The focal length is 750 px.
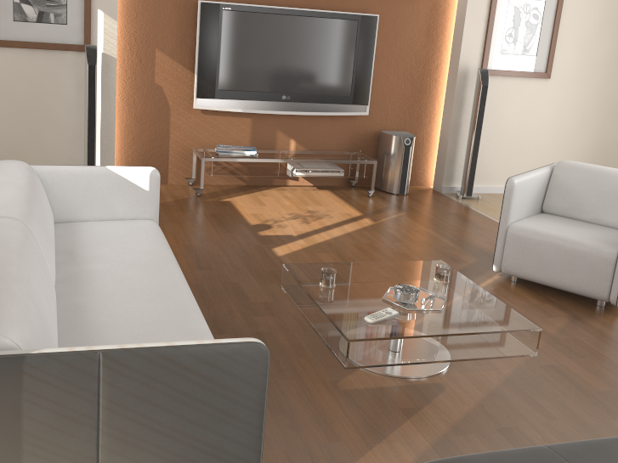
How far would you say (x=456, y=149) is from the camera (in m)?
7.02

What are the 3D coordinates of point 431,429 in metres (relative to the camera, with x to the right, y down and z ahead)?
(0.48, 0.78, 2.99)

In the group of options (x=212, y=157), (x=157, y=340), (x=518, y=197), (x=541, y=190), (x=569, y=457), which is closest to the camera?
(x=569, y=457)

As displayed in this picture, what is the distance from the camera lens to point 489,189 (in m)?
7.23

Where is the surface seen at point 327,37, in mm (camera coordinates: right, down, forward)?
(161, -1670, 6470)

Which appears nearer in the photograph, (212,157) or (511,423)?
(511,423)

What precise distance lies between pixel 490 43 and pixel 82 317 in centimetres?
510

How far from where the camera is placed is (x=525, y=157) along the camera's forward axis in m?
7.28

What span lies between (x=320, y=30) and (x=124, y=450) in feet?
16.4

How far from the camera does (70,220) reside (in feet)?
13.0

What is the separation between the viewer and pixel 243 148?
6.36 m

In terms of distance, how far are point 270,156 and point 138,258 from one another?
298cm

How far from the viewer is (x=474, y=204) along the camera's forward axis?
6755 millimetres

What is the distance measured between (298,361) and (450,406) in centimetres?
70

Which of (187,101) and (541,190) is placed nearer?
(541,190)

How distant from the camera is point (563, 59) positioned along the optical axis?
7.10m

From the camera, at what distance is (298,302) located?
3582 millimetres

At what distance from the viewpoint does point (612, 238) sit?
4.56 metres

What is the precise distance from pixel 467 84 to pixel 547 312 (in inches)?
121

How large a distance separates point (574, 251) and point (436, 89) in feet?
9.83

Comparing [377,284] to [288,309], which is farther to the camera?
[288,309]

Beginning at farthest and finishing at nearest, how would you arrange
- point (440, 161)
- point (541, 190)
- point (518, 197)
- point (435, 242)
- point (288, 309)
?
point (440, 161) > point (435, 242) > point (541, 190) > point (518, 197) > point (288, 309)

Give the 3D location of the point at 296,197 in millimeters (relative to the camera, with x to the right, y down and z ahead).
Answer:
(-110, -291, 6426)
